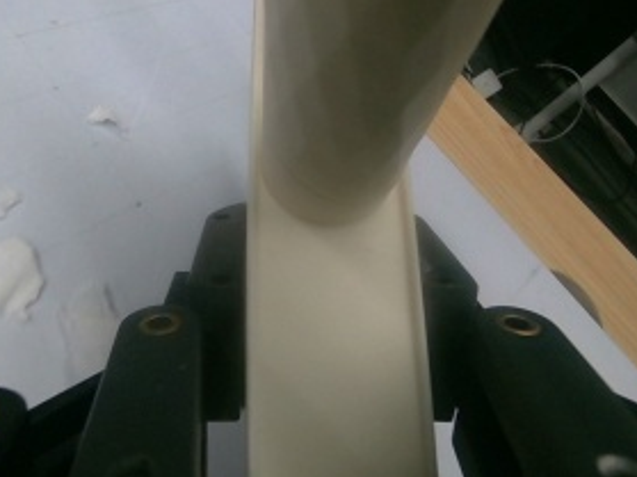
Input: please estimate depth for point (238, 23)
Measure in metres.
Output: 0.246 m
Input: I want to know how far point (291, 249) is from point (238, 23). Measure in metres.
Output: 0.200 m
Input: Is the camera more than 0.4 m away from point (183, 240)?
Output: no
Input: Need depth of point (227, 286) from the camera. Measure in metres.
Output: 0.083 m
